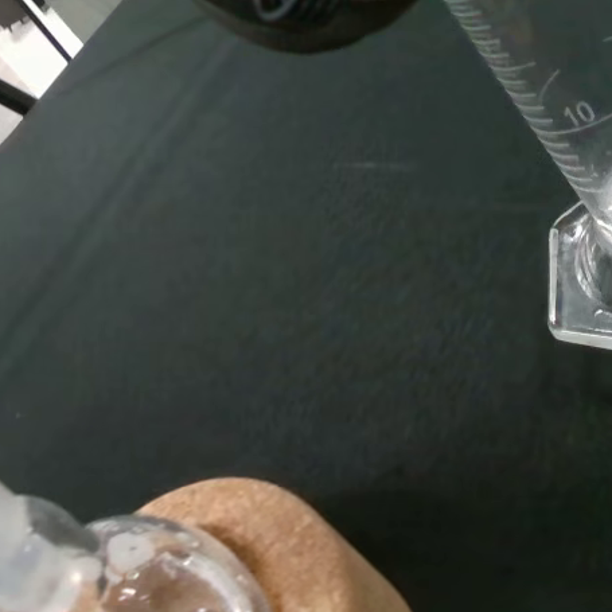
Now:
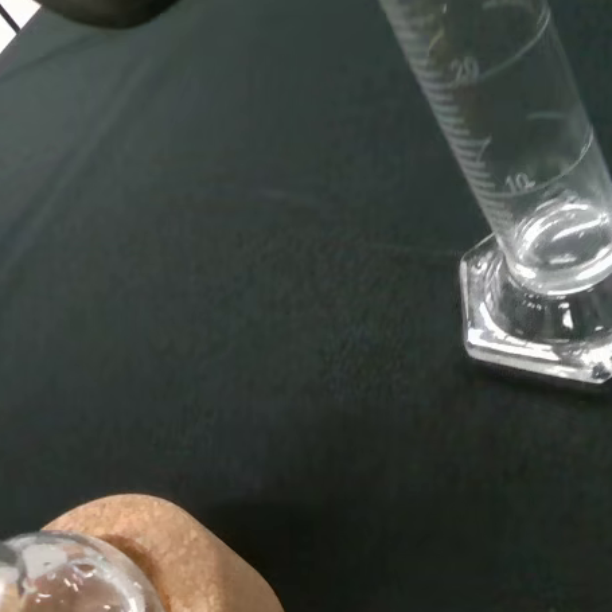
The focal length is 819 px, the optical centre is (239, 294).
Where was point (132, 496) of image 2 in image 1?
[228, 480]
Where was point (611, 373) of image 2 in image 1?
out of view
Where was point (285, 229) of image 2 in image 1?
[380, 198]
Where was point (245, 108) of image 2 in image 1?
[324, 85]
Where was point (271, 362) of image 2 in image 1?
[374, 338]
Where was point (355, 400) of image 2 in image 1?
[484, 372]
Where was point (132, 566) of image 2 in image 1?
[232, 560]
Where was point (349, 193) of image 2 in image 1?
[453, 153]
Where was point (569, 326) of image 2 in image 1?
out of view
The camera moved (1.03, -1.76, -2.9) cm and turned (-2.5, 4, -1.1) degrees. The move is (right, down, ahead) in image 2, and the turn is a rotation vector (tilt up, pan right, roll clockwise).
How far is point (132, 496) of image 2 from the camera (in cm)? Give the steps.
Same point in image 1: (228, 480)
Lens distortion: small
With the camera's turn undone = (228, 480) rotated by (2.5, -4, 1.1) degrees = (168, 443)
Disparity in y = 443 - 496 = -53 px
Pixels from centre = 443 - 294 = 149 px
Depth = (focal length × move down - pixels from centre × move ahead) / disparity = (819 × (-1.76) - 149 × (-2.9)) / (-53) = (-1441.44 - (-432.1)) / (-53) = -1009.34 / (-53) = 19.0 cm
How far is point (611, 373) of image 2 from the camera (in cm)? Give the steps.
Same point in image 1: out of view, so can't triangulate
Depth ≈ 17.7 cm
